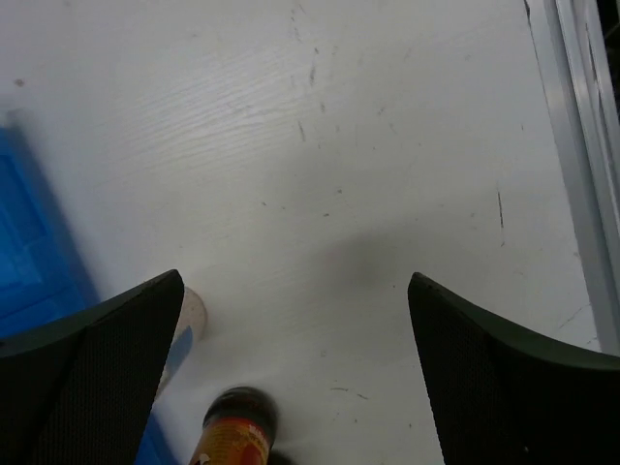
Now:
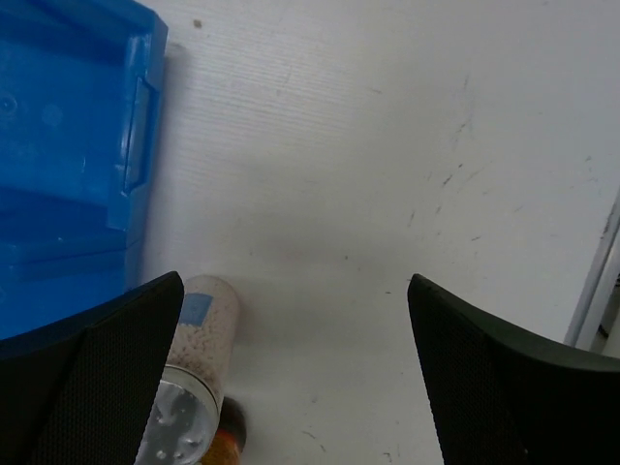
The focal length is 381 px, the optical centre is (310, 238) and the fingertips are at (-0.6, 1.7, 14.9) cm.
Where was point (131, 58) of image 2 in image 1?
out of view
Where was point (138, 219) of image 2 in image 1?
[56, 266]
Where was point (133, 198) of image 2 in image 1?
[32, 250]
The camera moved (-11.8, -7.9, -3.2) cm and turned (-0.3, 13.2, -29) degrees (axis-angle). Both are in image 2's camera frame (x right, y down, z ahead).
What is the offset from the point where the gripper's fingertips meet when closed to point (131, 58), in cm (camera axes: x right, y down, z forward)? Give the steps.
Match in image 1: out of view, so can't triangulate
Estimated depth: about 23.1 cm
Right of the camera: about -11.0 cm
Down from the camera: about -11.0 cm
Offset = (right, down, depth) - fingertips = (-11.0, -11.0, 23.1) - (-0.6, 1.7, 14.9) = (-10.4, -12.7, 8.2) cm
Would the fingertips close on that exact spot? no
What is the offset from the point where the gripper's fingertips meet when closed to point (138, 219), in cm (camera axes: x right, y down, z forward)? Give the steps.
Match in image 1: (56, 266)
Lens distortion: small
Without the rotation = (56, 266) rotated by (0.3, -13.2, 29) degrees = (-69, 91)
Shift in x = -69 - 138 = -207 px
Pixels from centre = -69 - 310 = -379 px
Depth = (focal length * move right - pixels from centre * move ahead) / shift = (381 * (-11.8) - (-379) * (-3.2)) / (-207) = (-4495.8 - 1212.8) / (-207) = -5708.6 / (-207) = 27.6 cm
Right of the camera = (x - centre x) * depth / focal length = (138 - 310) * 27.6 / 381 = -12.5 cm
Down from the camera = (y - centre y) * depth / focal length = (219 - 238) * 27.6 / 381 = -1.4 cm
Offset = (right, down, depth) - fingertips = (-12.5, -1.4, 27.6) - (-0.6, 1.7, 14.9) = (-11.9, -3.1, 12.7) cm
Would the fingertips close on that exact spot? no
